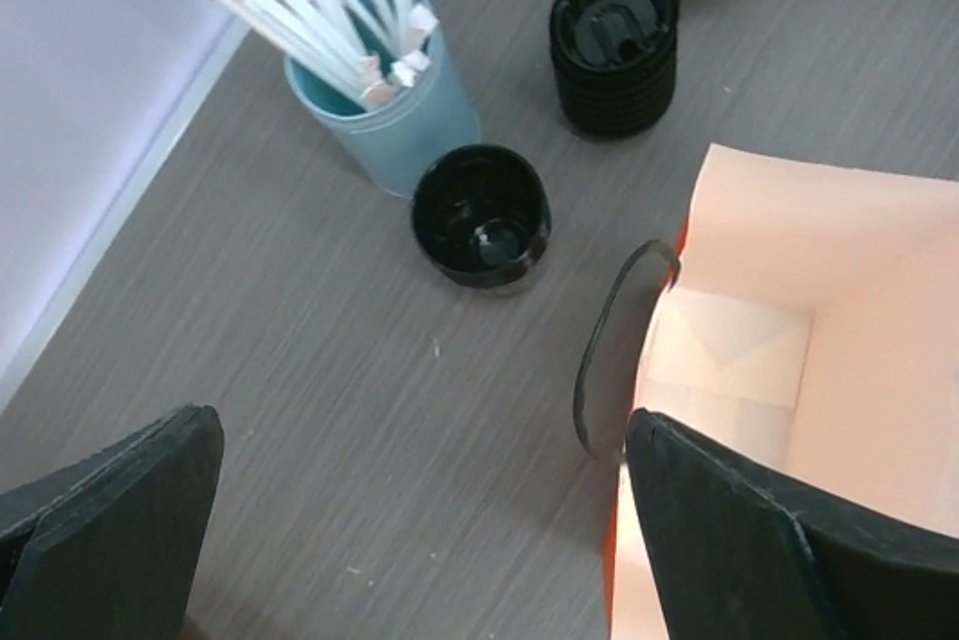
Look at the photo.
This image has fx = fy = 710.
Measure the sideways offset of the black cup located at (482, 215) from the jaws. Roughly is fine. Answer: Right: 4 centimetres
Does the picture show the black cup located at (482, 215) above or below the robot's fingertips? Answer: Above
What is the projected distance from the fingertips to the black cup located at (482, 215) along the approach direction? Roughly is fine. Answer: 32 centimetres
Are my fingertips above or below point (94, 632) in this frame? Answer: Above
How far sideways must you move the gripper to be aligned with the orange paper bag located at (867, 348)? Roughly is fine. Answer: Right: 25 centimetres
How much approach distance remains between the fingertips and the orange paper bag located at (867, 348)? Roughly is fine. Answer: 16 centimetres
